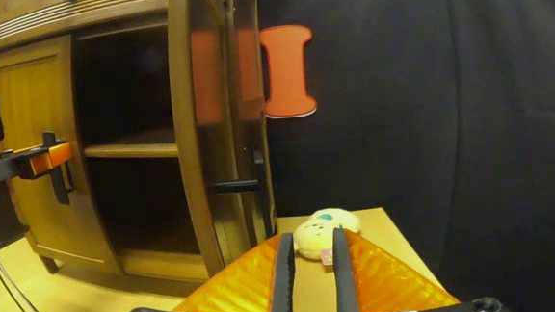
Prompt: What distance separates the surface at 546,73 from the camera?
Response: 0.541 metres.

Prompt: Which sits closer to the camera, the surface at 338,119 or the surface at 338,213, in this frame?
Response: The surface at 338,213.

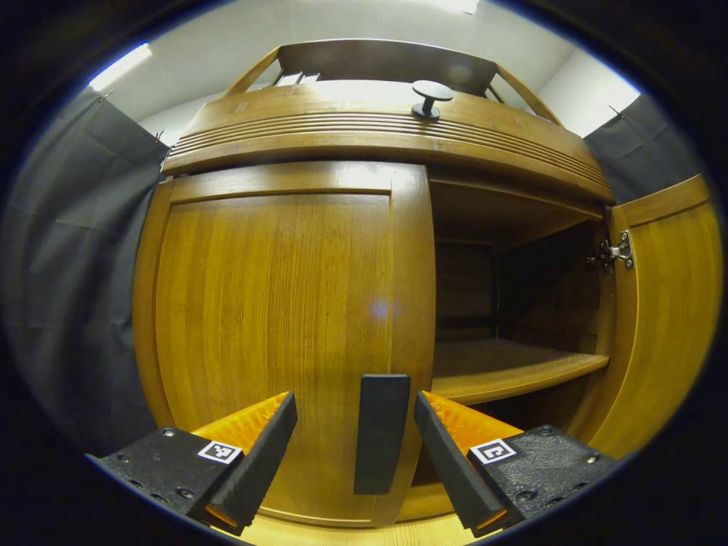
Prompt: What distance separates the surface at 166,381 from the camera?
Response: 0.151 metres.

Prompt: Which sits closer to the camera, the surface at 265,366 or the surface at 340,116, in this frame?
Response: The surface at 265,366.

